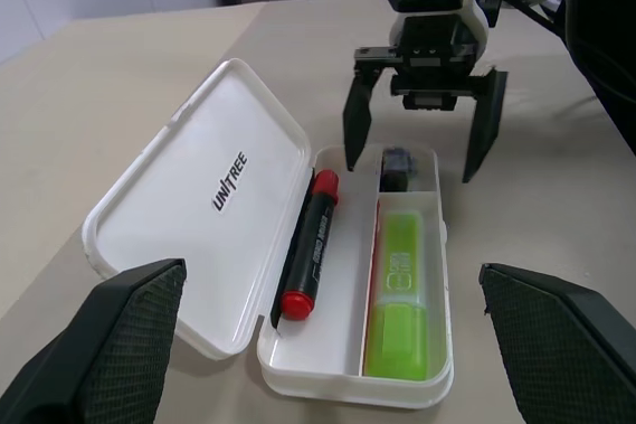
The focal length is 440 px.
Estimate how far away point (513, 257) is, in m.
0.245
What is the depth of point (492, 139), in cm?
25.1
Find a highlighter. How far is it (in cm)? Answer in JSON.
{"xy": [399, 294], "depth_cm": 21.9}
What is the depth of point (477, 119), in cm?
25.7
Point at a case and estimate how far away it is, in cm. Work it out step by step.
Pixel: (228, 346)
Edge pixels: (130, 165), (448, 315)
Size in pixels = sqrt((448 - 130)^2 + (315 - 165)^2) = 352 px
Real size: about 15.8 cm
Distance = focal length * real size / size in pixels = 440 * 15.8 / 352 = 19.8 cm
